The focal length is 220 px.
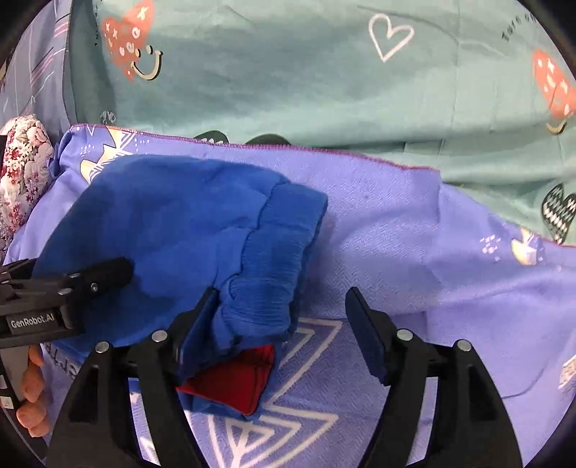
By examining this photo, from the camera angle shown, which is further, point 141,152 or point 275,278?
point 141,152

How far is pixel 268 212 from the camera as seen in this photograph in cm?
12.0

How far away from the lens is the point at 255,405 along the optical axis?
8.2cm

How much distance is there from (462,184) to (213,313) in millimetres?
260

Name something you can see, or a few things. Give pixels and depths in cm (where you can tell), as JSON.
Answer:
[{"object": "purple cloth", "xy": [414, 252], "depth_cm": 13.9}, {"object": "ribbed band", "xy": [281, 245]}, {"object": "pants", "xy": [162, 223], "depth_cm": 12.0}, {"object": "teal bedsheet", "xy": [288, 72], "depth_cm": 17.8}]

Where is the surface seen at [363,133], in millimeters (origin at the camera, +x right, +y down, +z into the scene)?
(76, -99, 191)

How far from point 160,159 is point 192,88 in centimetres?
15.3

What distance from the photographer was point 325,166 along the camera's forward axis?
0.193 meters

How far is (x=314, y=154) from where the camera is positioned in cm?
20.1

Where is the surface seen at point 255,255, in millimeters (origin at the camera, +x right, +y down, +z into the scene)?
(-14, 10, 106)

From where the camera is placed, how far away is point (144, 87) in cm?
22.6

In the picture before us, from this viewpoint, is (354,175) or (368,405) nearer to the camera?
(368,405)

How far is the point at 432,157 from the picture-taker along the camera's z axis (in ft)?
0.606

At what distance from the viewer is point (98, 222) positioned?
0.107 m

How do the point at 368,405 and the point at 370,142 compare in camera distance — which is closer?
the point at 368,405

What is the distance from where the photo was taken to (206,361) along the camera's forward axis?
0.084 m

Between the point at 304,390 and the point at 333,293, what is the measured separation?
2.46 inches

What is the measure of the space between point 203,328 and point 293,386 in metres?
0.063
